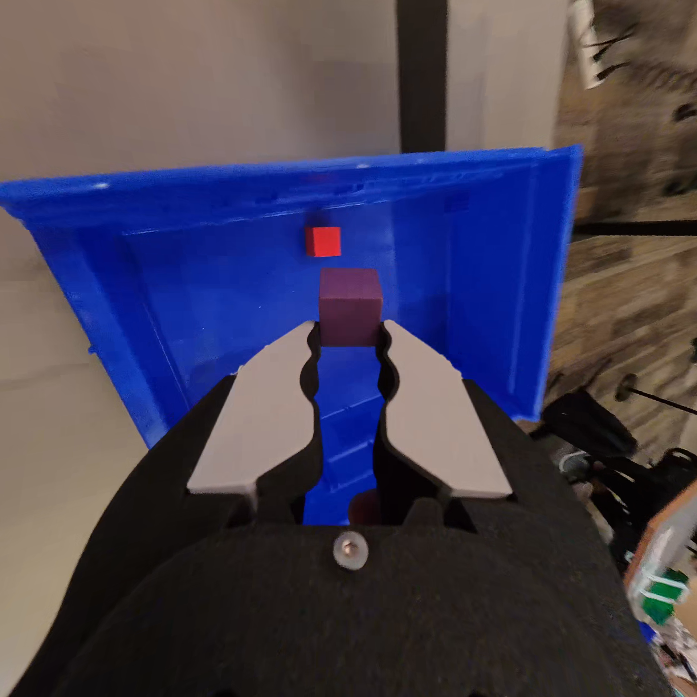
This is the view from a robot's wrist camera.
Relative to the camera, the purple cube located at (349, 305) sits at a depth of 115 millimetres.
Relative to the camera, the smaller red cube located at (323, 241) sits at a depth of 210 millimetres.
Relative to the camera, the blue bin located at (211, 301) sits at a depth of 212 millimetres.
